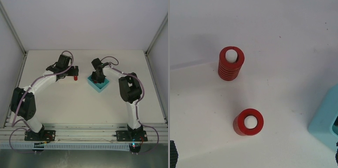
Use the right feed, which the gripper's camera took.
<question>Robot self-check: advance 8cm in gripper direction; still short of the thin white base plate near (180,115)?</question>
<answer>yes</answer>
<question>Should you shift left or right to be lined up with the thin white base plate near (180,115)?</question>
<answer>left</answer>
